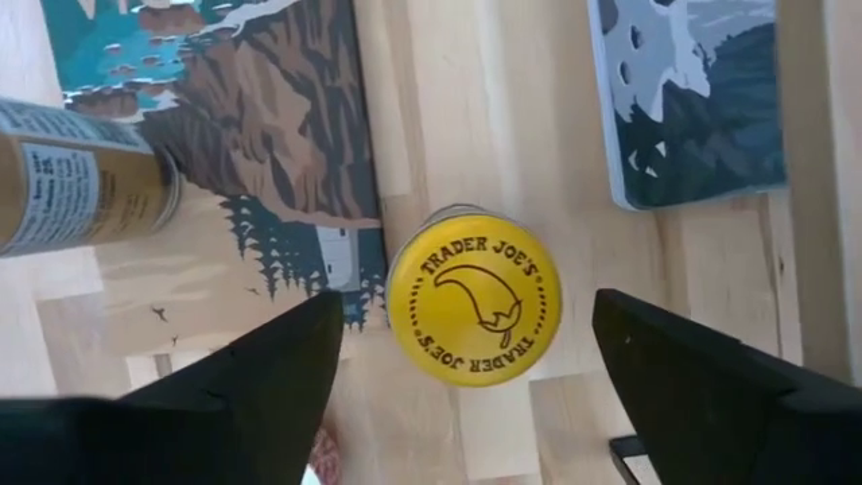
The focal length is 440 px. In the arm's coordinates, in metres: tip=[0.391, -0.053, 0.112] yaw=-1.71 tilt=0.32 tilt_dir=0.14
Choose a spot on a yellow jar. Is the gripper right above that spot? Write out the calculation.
Yellow jar: pixel (474, 278)
Where the gripper would land: (472, 305)
Error right in the image ≈ 0.001 m
Error up in the image ≈ 0.007 m
Image right, in the arm's axes = (cos(yaw), sin(yaw)) = (cos(-1.71), sin(-1.71)) = (-0.139, -0.990)
Image up, in the arm's axes = (-sin(yaw), cos(yaw)) = (0.990, -0.139)
Move = error right · image right + error up · image up = 0.001 · (-0.139, -0.990) + 0.007 · (0.990, -0.139) = (0.007, -0.002) m
Target = tip + move = (0.391, -0.053) + (0.007, -0.002) = (0.398, -0.055) m
Distance to move = √(0.007² + (-0.002)²) = 0.007 m
Lined up (within 0.02 m)? 0.007 < 0.02, so yes
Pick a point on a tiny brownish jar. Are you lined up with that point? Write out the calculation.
Tiny brownish jar: pixel (90, 183)
Where the gripper would land: (472, 305)
Error right in the image ≈ -0.145 m
Error up in the image ≈ 0.036 m
Image right, in the arm's axes = (cos(yaw), sin(yaw)) = (cos(-1.71), sin(-1.71)) = (-0.139, -0.990)
Image up, in the arm's axes = (-sin(yaw), cos(yaw)) = (0.990, -0.139)
Move = error right · image right + error up · image up = -0.145 · (-0.139, -0.990) + 0.036 · (0.990, -0.139) = (0.056, 0.139) m
Target = tip + move = (0.391, -0.053) + (0.056, 0.139) = (0.447, 0.086) m
Distance to move = √(0.056² + 0.139²) = 0.150 m
Lined up (within 0.02 m)? 0.150 ≥ 0.02, so no
